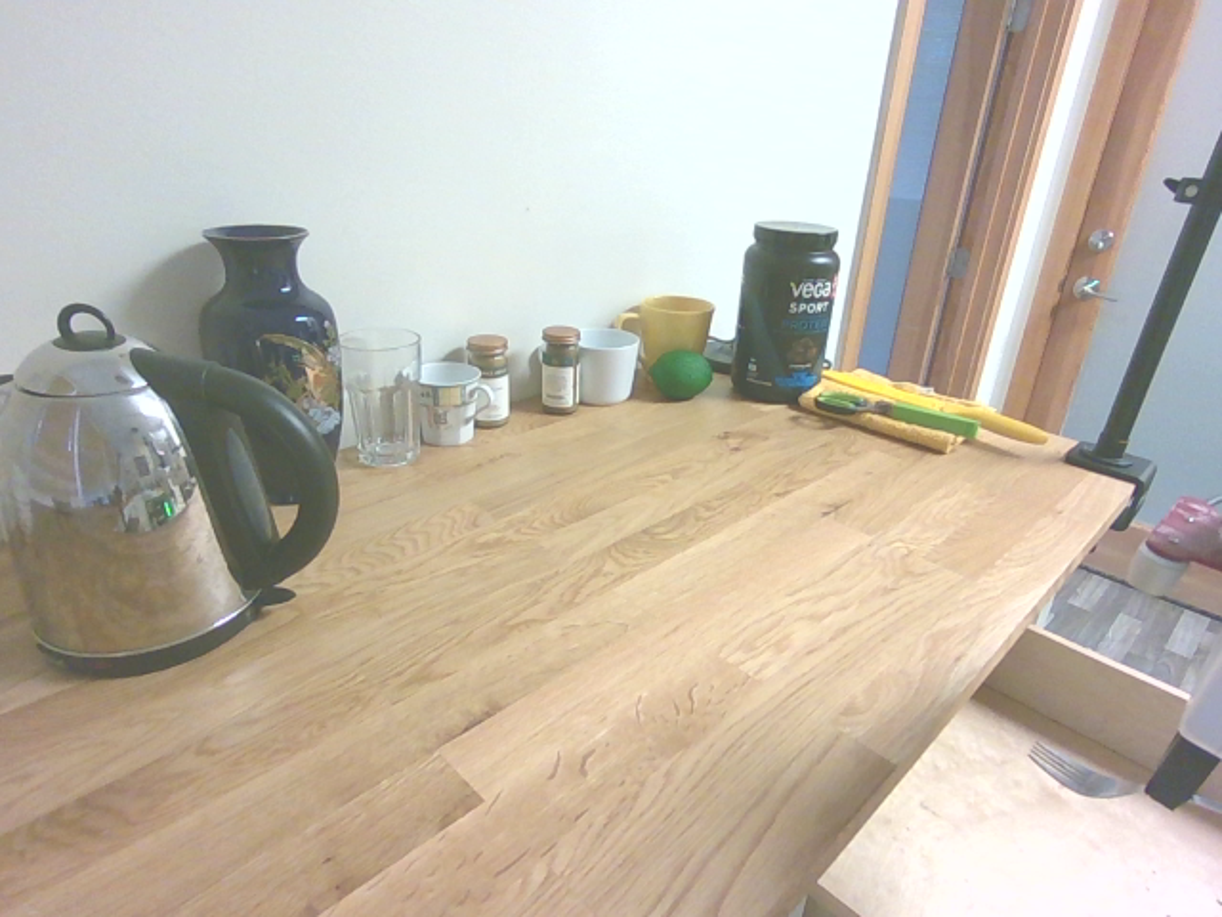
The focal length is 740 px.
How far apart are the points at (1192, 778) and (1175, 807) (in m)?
0.028
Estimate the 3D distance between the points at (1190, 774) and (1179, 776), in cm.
0.7
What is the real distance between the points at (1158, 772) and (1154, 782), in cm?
0.9
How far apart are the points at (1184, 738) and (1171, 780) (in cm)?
11.7
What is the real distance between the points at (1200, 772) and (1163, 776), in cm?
2.2
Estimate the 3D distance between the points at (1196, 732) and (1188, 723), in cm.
0.5
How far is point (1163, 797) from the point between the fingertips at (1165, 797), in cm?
0.9
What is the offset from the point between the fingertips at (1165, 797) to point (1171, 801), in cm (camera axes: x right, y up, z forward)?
-0.3, 0.2, -0.9
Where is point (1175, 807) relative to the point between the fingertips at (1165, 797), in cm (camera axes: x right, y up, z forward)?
-0.1, -0.2, -0.9
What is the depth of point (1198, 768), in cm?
44.8
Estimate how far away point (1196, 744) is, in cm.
37.3
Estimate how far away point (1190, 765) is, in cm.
45.0
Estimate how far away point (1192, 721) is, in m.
0.371
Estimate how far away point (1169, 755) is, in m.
0.457
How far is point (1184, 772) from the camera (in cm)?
45.4
